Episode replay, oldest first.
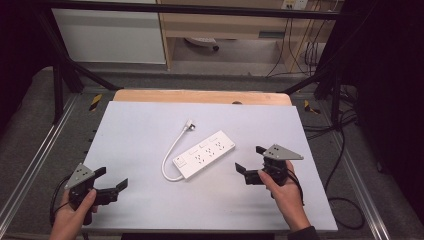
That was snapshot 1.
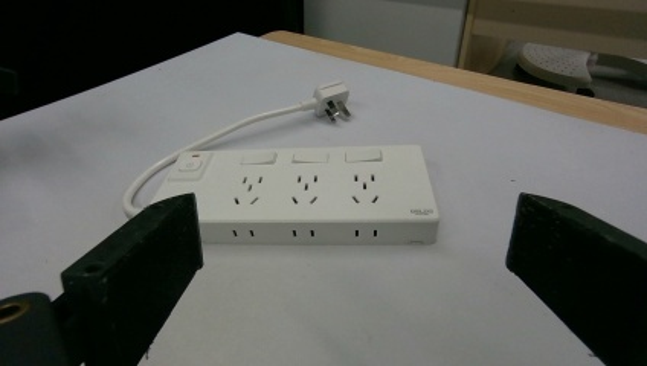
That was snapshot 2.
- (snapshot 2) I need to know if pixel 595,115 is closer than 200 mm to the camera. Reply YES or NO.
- NO
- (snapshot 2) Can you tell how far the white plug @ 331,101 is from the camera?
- approximately 351 mm
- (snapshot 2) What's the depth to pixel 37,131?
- approximately 403 mm
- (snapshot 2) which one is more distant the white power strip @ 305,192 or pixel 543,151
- pixel 543,151
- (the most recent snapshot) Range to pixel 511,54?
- approximately 1786 mm
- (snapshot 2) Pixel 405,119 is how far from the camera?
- approximately 354 mm
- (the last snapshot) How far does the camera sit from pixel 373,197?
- approximately 237 mm
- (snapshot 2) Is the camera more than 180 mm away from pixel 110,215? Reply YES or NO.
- YES
